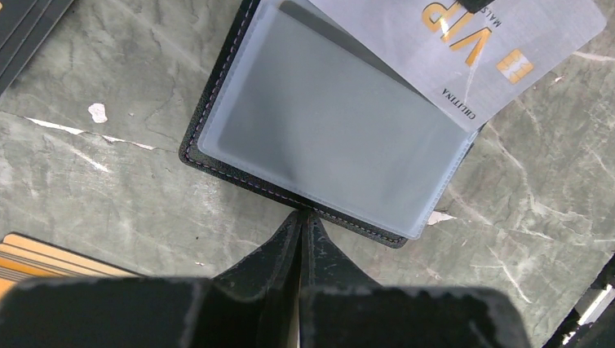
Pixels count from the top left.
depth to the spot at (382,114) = 12.7 cm.
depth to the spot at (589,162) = 15.7 cm.
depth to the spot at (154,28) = 11.7 cm.
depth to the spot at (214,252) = 15.5 cm.
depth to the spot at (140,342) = 3.1 cm.
